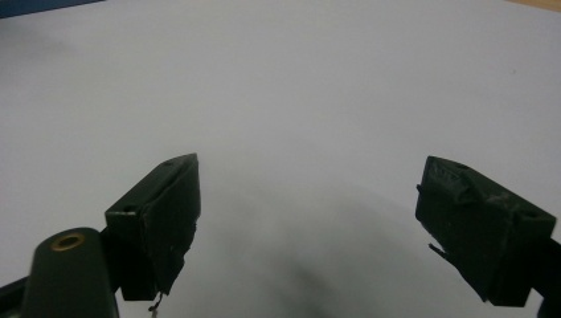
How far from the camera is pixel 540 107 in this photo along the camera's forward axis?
216 millimetres

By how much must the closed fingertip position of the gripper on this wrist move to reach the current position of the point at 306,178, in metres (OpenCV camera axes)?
(0.007, 0.005, 0.061)

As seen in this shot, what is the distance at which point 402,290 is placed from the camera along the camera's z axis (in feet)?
0.453

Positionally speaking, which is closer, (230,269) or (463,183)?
(463,183)

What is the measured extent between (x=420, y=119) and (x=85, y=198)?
0.220 m

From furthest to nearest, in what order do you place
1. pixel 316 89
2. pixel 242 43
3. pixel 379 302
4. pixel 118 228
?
1. pixel 242 43
2. pixel 316 89
3. pixel 379 302
4. pixel 118 228

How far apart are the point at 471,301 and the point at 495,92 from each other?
16.9 cm

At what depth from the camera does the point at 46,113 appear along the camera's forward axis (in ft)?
0.650

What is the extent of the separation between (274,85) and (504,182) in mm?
166

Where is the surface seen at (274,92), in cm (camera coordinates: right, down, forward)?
(-0.4, -5.0, 21.6)

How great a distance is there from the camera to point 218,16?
27.7 centimetres

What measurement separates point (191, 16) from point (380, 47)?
0.180 meters

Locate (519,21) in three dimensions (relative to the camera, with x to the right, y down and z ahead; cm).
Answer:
(24.2, -13.8, 28.9)

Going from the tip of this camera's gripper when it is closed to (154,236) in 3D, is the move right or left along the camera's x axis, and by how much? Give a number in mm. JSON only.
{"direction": "left", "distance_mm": 38}

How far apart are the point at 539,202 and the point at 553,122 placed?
0.260 ft

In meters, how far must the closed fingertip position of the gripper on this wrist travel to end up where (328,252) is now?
0.057

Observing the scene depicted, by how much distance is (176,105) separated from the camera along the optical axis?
0.676ft

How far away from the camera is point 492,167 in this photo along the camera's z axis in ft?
0.599

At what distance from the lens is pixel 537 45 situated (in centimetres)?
26.4

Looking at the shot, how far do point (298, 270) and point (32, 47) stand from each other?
0.282 meters

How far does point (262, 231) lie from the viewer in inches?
6.05

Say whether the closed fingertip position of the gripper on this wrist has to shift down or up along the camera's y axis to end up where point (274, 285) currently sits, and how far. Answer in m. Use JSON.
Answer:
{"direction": "down", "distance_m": 0.054}

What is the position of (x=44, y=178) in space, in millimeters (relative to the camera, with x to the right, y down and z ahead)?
(-139, 12, 168)

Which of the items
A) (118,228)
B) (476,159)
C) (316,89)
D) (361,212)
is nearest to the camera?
(118,228)

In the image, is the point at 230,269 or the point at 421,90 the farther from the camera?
the point at 421,90

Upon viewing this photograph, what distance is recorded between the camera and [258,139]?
19.0cm

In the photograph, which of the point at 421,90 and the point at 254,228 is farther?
the point at 421,90
